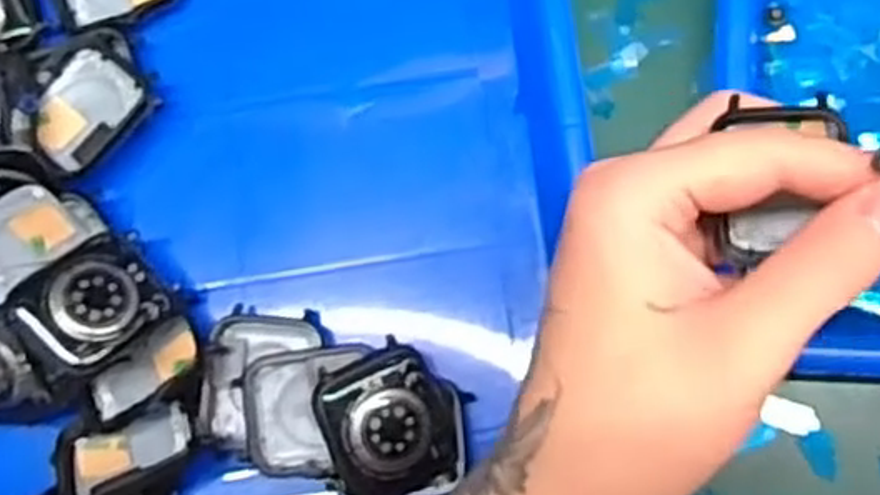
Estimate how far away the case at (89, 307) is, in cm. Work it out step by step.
Opposite edges: (24, 349), (148, 263)
True size ≈ 4.7 cm
Size in the image = √((148 - 24)² + (349 - 263)²) = 151 px
Focal length ≈ 1070 px
Depth = focal length · true size / size in the image = 1070 · 4.7 / 151 = 33.3 cm
